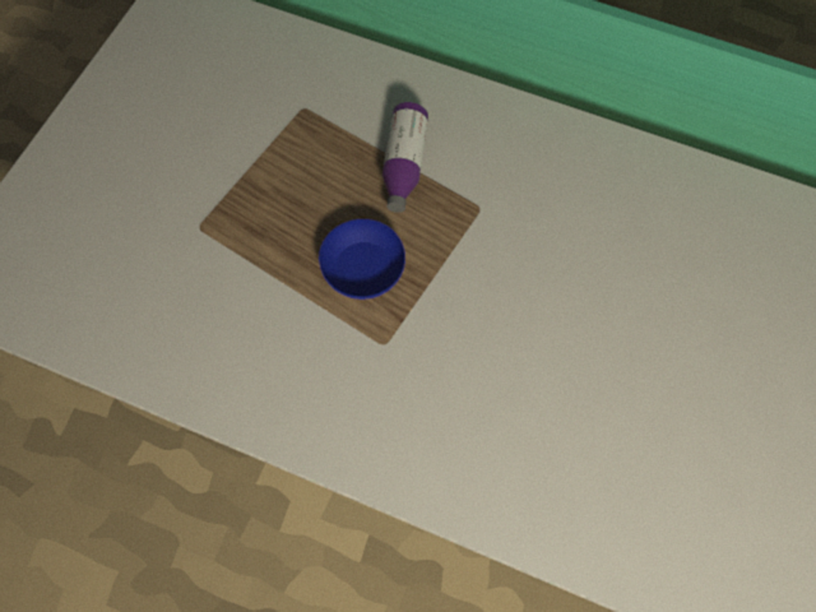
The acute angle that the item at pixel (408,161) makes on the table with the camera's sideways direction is 83 deg.
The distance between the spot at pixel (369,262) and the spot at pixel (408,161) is 174 millimetres.
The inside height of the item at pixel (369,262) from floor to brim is 35 millimetres.
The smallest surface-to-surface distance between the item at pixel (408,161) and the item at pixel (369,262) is 34 millimetres.
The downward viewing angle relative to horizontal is 68 deg.
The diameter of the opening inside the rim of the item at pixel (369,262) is 131 millimetres.
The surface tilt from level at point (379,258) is 1 deg.
